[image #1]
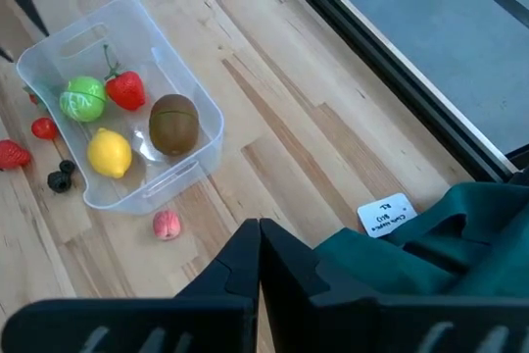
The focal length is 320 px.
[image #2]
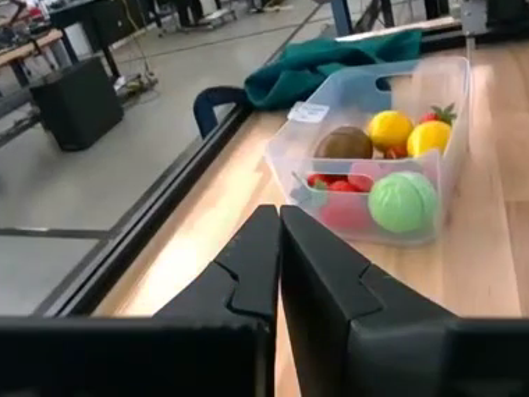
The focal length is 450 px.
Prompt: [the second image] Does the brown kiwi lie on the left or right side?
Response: right

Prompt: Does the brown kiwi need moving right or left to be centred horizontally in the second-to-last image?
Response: right

